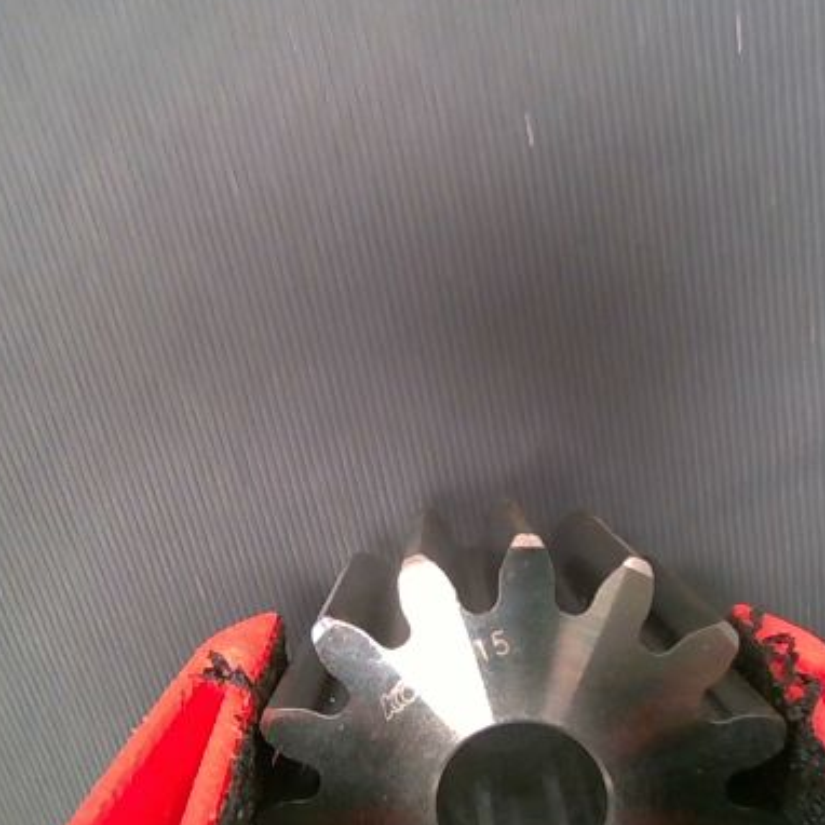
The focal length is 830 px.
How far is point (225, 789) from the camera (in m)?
0.068
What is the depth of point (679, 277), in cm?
10.6
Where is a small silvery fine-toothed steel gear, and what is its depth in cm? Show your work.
Pixel: (515, 741)
Endpoints: (262, 727), (782, 727)
Size in pixels = 782 − 262 = 520 px
True size ≈ 4.7 cm
Distance from the camera = focal length × true size ÷ size in pixels = 830 × 4.7 ÷ 520 = 7.5 cm
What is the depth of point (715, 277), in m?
0.106
